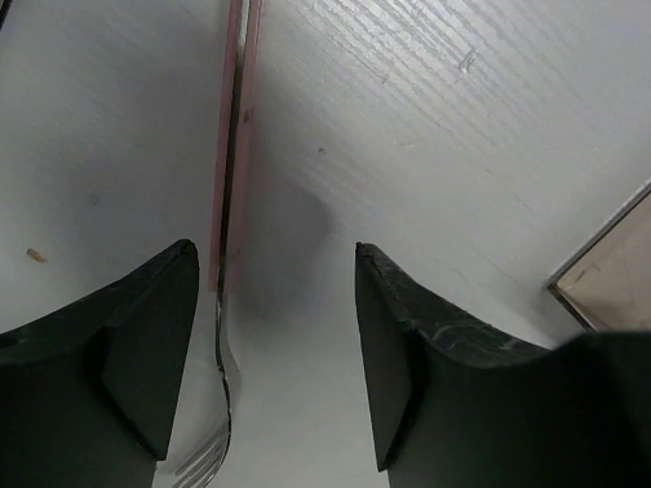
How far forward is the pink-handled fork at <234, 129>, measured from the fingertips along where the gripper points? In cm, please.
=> about 3.3 cm
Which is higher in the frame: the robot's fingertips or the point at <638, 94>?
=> the point at <638, 94>
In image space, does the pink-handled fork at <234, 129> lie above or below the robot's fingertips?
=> above
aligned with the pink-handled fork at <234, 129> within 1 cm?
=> nope
